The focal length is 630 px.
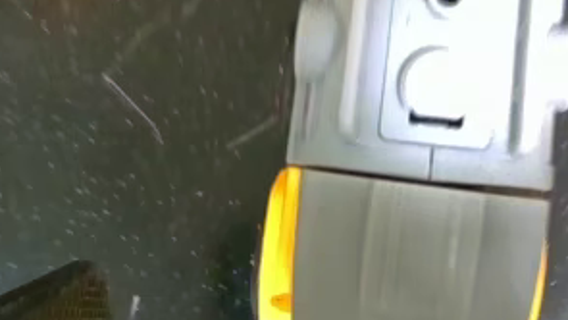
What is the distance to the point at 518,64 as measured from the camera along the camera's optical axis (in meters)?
0.09

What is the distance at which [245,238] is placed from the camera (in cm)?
16.6

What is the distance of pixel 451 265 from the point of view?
9.4 cm

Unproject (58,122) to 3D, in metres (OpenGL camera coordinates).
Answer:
(-0.058, 0.010, -0.173)

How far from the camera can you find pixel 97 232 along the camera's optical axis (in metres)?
0.17

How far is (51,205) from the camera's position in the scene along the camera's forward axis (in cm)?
17.2

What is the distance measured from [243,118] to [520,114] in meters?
0.09

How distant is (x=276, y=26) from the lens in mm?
167

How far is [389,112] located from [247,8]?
83mm

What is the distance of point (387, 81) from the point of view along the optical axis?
97mm

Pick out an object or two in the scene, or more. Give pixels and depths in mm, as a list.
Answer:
- grey-and-yellow toy truck (426,105): 95 mm

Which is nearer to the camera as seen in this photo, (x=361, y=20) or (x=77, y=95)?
(x=361, y=20)

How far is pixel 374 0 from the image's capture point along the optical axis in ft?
0.32

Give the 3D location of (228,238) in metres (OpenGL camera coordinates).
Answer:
(-0.014, -0.020, -0.166)

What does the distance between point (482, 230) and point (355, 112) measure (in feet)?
0.09

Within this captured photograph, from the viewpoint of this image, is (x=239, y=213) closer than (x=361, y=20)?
No

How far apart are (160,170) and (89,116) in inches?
0.94
